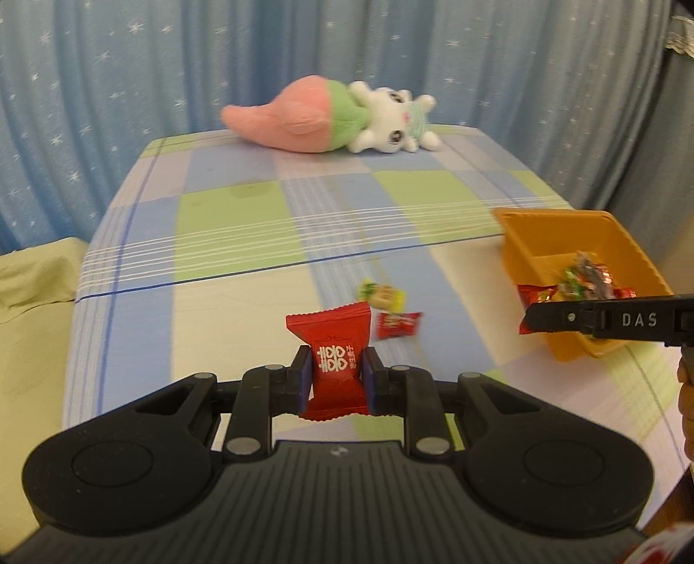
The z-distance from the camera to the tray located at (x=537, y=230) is 0.369m.
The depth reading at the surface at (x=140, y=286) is 0.310m.
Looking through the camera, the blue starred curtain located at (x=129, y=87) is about 0.511m away.
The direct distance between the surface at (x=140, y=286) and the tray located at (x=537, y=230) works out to 0.491m.
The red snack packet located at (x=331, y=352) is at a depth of 0.147m.
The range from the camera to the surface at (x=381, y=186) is 0.476m.
